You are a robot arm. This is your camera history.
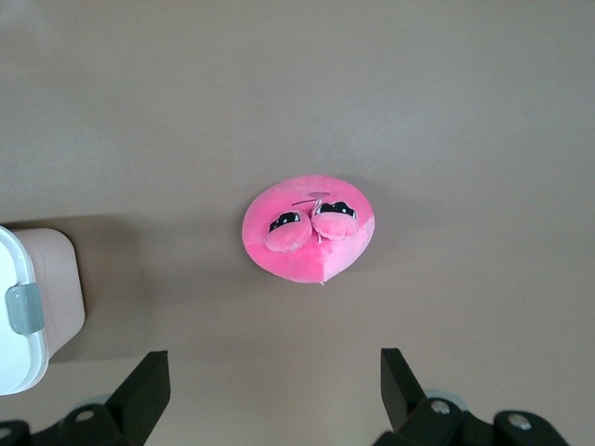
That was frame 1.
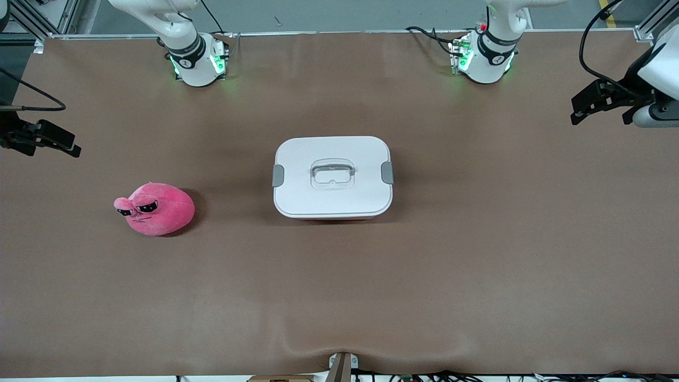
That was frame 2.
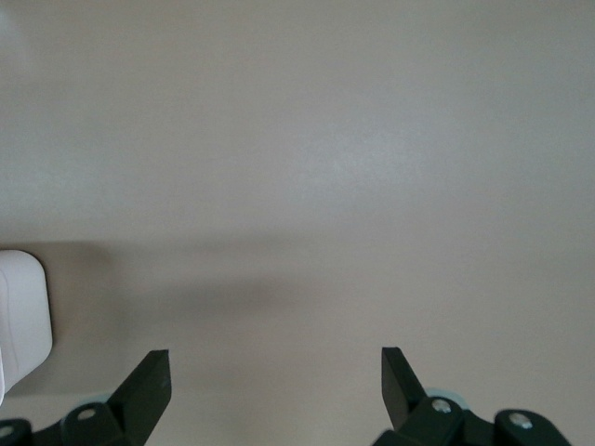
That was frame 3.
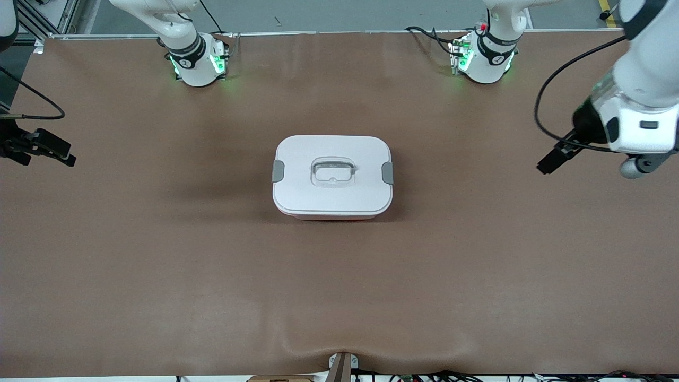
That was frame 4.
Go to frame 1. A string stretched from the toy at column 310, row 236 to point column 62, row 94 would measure 473 millimeters.
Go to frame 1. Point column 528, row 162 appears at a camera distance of 568 millimeters.
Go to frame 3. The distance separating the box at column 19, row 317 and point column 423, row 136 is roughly 648 millimeters.
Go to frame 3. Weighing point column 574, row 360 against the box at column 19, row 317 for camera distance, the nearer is the box at column 19, row 317.
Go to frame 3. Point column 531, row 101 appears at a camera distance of 551 millimeters.
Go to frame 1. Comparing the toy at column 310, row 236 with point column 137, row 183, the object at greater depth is point column 137, row 183.
